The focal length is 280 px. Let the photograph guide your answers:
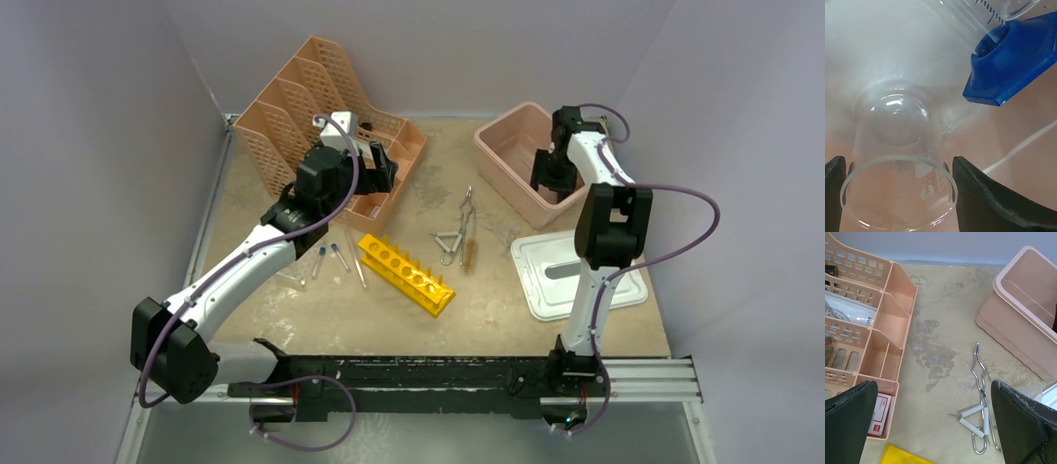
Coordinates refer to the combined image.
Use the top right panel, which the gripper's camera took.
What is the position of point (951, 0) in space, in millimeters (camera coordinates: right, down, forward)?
(5, -58, 144)

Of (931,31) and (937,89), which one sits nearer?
(931,31)

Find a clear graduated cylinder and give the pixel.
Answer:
(965, 0)

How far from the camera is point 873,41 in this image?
154mm

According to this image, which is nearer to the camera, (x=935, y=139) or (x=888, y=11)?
(x=888, y=11)

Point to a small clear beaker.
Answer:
(898, 166)

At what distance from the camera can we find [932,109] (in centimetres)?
18.4

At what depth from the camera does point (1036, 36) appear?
0.427 ft

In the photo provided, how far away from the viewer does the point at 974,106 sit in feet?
0.604

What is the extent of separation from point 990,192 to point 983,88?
55mm

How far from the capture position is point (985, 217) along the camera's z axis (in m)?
0.088

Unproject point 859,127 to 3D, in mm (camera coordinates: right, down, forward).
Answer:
(-55, 8, 181)

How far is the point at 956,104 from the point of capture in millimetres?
182

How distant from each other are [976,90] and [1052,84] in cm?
4.7

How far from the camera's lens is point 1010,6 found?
13.9 centimetres

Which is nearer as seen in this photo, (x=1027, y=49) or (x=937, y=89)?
(x=1027, y=49)

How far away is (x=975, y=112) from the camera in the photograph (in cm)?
18.7
